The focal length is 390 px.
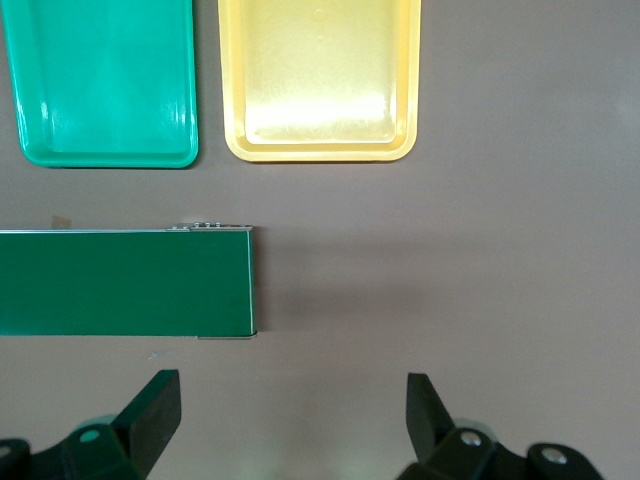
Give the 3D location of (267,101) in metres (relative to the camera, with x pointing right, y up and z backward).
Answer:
(-0.078, 0.200, -0.550)

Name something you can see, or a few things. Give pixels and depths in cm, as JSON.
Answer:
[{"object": "dark-green conveyor belt", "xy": [120, 285], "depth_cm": 53.1}, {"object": "yellow tray", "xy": [320, 71], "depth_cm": 54.3}]

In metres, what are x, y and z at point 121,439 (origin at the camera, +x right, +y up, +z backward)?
(-0.059, -0.058, -0.112)

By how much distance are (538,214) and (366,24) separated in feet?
1.219

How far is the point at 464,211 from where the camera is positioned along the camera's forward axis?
1.889 ft

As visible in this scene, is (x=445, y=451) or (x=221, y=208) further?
(x=221, y=208)

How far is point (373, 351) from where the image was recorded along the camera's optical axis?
2.027 feet

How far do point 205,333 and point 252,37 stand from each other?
1.372ft

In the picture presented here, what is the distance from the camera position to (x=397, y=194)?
0.572 meters

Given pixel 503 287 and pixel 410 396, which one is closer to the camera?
pixel 410 396

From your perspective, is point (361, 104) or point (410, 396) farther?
point (361, 104)

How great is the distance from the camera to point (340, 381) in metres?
0.628

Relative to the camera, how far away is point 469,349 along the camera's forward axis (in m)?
0.616

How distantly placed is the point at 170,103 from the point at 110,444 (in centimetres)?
53.9

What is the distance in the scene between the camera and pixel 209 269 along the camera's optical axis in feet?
1.731

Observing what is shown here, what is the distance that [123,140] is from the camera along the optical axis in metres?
0.562

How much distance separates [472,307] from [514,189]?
0.190 meters

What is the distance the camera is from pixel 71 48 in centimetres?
53.9
